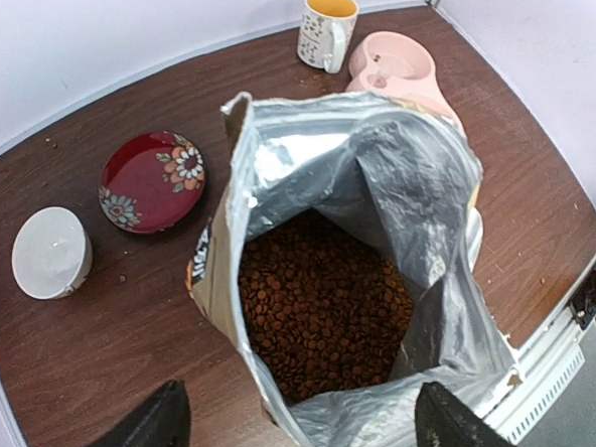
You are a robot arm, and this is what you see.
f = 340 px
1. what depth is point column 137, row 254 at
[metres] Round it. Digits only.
0.41
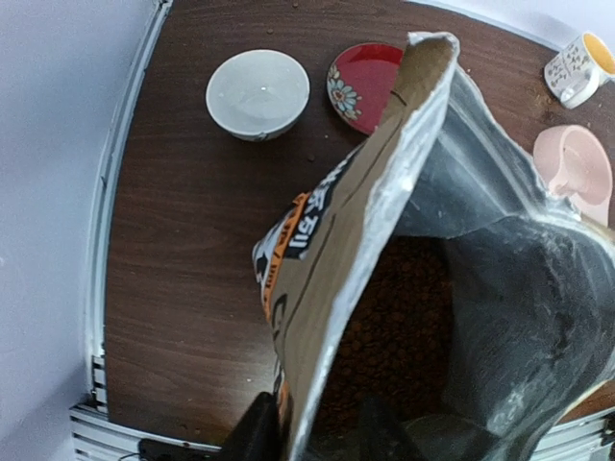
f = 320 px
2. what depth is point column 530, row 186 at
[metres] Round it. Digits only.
0.08
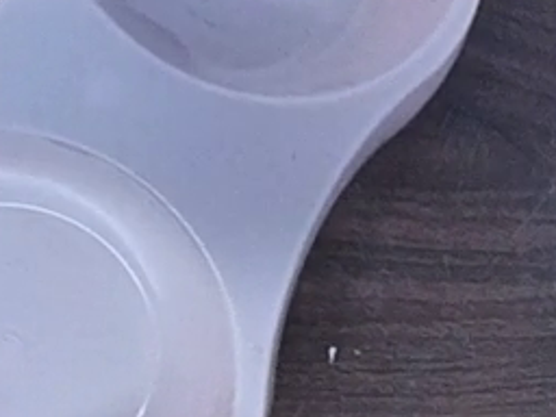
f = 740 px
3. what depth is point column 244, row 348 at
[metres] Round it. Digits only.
0.18
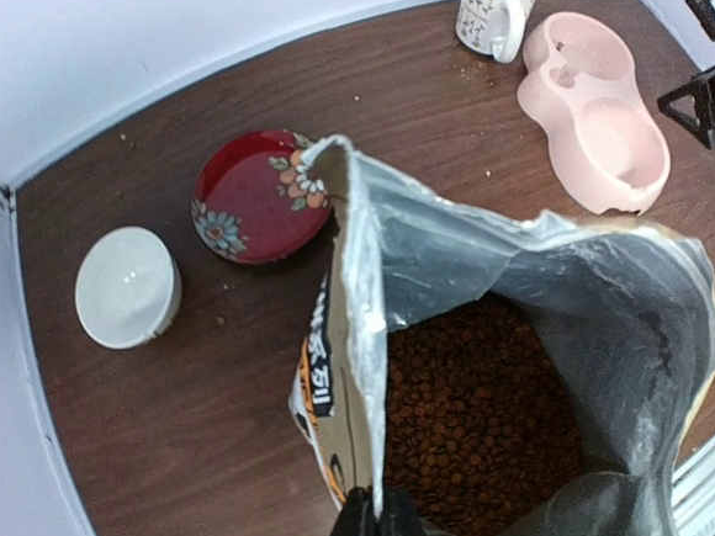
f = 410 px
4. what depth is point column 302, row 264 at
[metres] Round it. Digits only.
0.42
